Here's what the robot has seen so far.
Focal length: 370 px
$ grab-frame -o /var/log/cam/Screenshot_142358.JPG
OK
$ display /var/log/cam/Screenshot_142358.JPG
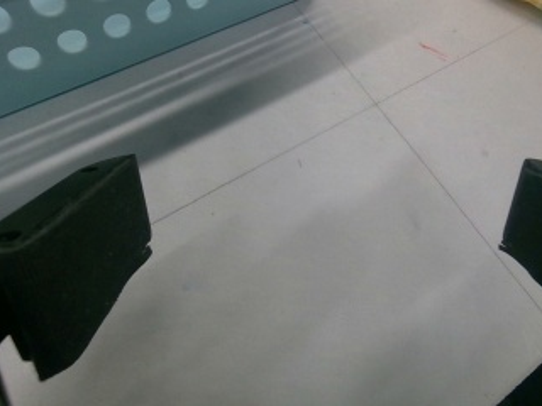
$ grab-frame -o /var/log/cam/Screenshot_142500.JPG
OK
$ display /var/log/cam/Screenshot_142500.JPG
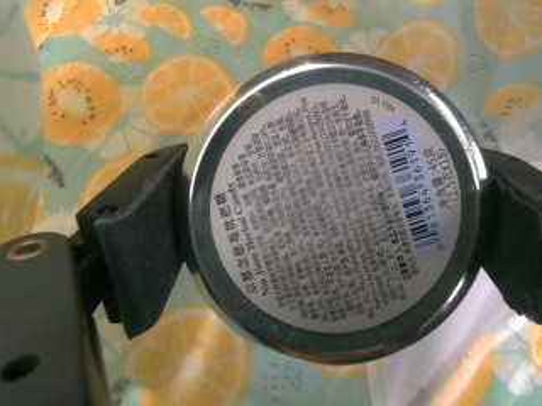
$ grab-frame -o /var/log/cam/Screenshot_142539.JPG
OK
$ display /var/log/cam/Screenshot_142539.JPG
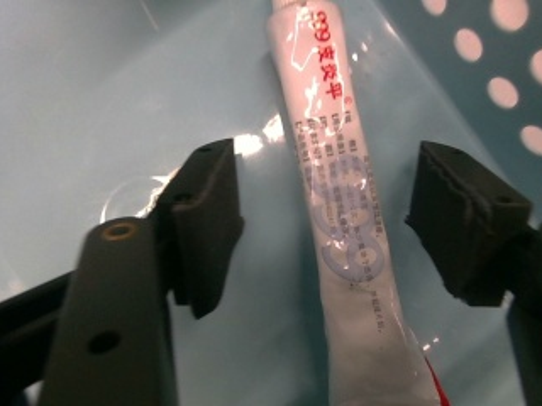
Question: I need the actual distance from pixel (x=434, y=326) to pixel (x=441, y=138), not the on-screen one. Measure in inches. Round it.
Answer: 2

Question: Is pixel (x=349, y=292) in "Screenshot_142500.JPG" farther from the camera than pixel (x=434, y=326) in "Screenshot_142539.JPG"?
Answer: no

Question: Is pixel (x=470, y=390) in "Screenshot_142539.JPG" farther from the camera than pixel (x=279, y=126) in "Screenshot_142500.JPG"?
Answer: yes

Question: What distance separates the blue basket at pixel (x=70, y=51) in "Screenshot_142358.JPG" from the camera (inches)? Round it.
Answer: 5

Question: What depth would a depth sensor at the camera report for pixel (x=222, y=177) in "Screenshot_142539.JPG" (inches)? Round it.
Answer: 3

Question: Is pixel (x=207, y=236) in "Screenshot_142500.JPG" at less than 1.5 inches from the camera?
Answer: no

